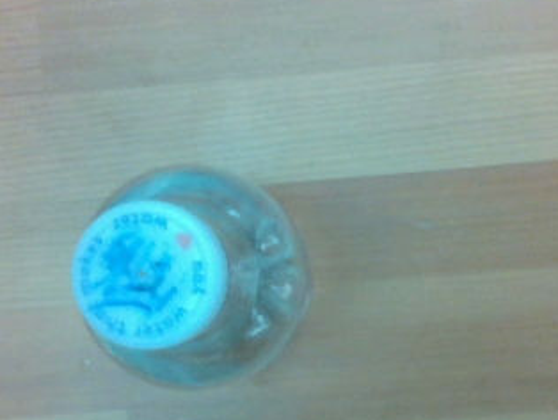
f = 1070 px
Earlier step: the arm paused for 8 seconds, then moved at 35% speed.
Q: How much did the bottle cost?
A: Can't tell from the photo
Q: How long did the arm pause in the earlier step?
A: 8 seconds
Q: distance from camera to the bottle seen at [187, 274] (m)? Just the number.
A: 0.239
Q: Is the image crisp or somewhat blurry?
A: Somewhat blurry
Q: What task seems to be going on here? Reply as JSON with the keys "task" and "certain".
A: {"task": "possibly approaching a capped bottle from above", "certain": false}
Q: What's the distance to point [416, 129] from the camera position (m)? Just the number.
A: 0.443
